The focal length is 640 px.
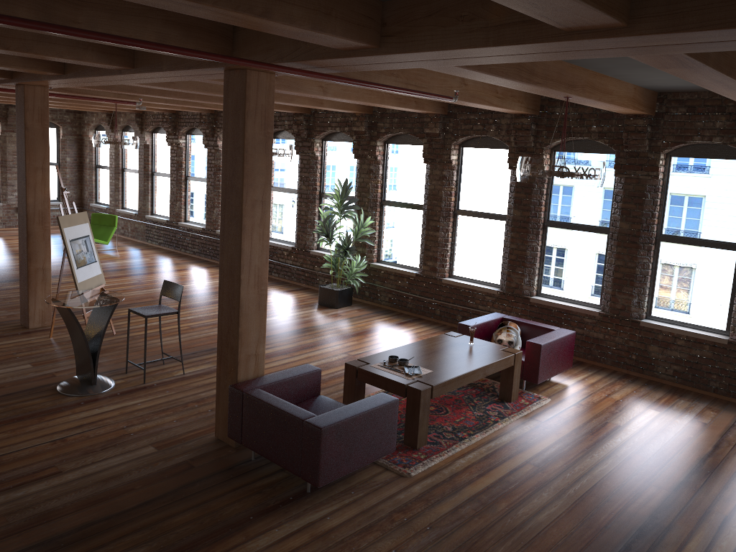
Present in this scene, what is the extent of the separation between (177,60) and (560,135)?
500cm

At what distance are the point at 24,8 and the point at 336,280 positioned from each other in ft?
25.9

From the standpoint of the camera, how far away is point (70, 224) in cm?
758

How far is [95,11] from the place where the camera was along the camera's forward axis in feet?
13.0

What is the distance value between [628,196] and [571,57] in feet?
15.5

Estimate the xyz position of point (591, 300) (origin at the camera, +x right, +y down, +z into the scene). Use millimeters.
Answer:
(2903, 696, 8283)

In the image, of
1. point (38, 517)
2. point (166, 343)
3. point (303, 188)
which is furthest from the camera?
point (303, 188)

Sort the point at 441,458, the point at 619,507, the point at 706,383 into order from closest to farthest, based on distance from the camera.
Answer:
1. the point at 619,507
2. the point at 441,458
3. the point at 706,383

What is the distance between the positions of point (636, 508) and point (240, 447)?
3.14 metres

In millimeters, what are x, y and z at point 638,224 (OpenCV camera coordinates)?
(3253, -264, 7653)

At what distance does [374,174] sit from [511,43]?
7.27 meters

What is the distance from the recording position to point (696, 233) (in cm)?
741

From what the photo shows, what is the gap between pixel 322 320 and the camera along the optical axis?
9483 millimetres

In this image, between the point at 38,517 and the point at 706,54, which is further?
the point at 38,517

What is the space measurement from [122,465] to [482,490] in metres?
2.78

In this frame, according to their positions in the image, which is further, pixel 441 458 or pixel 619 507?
pixel 441 458

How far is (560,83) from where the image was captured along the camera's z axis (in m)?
5.56

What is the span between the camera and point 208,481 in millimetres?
4774

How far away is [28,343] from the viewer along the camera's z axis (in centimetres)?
766

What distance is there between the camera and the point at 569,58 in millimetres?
3524

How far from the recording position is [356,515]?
4.44 m

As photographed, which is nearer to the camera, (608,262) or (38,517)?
(38,517)

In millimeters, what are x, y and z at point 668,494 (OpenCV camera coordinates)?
(2349, 1938, 4983)
